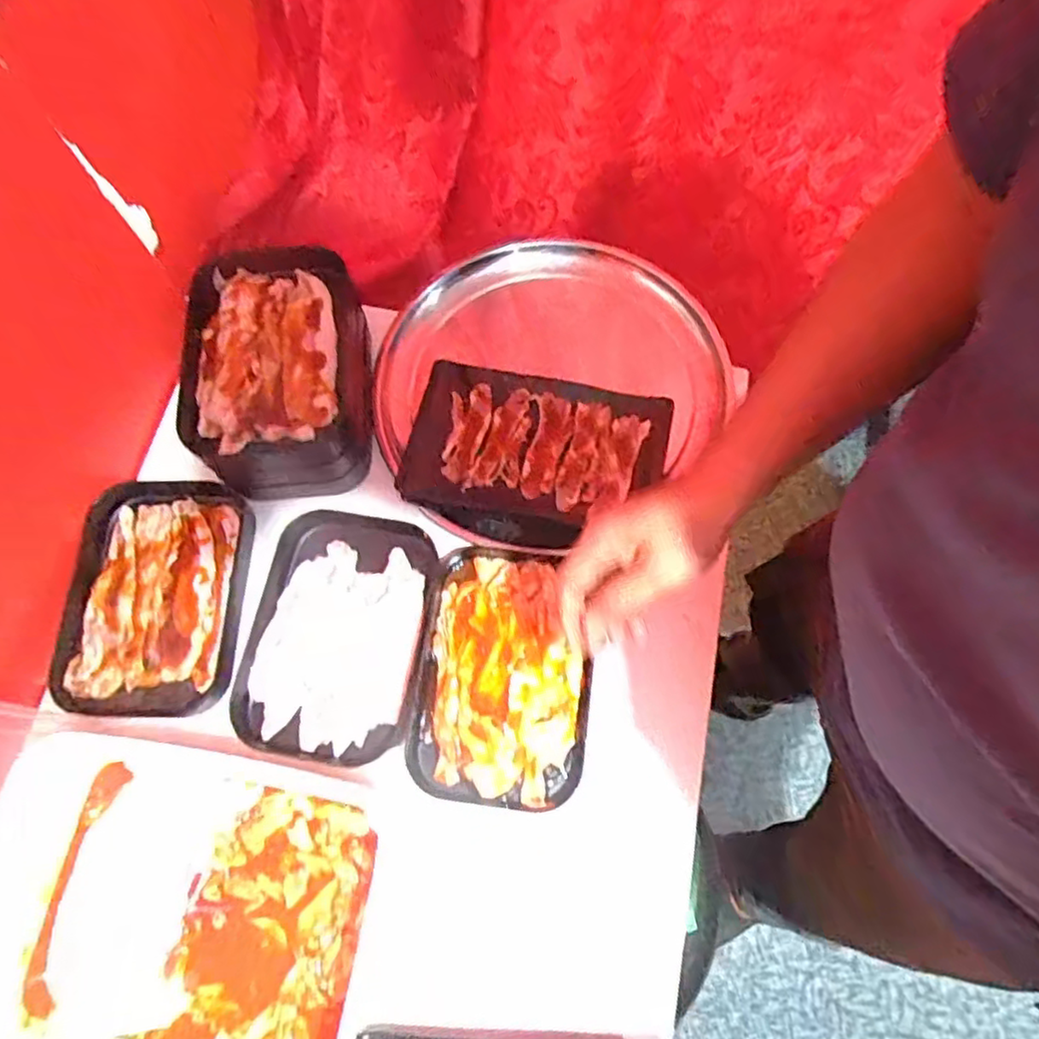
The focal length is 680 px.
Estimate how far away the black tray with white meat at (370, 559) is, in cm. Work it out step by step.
Opposite edges: (355, 513), (305, 760)
Physical size: about 23.1 cm
Size in pixels = sqrt((355 - 305)^2 + (760 - 513)^2) = 252 px
Distance from the camera = focal length * physical size / size in pixels = 680 * 23.1 / 252 = 62.3 cm
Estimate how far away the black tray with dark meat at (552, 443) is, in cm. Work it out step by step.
Opposite edges: (411, 430), (663, 476)
Physical size: about 24.8 cm
Size in pixels = sqrt((663 - 411)^2 + (476 - 430)^2) = 256 px
Distance from the camera = focal length * physical size / size in pixels = 680 * 24.8 / 256 = 65.9 cm
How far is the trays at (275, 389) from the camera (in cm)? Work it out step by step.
Opposite edges: (275, 248), (275, 499)
Physical size: about 25.0 cm
Size in pixels = 499 - 248 = 251 px
Distance from the camera = focal length * physical size / size in pixels = 680 * 25.0 / 251 = 67.7 cm
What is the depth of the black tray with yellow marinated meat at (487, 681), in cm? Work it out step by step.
Opposite edges: (499, 550), (499, 806)
Physical size: about 22.9 cm
Size in pixels = 806 - 550 = 256 px
Distance from the camera = focal length * physical size / size in pixels = 680 * 22.9 / 256 = 60.8 cm
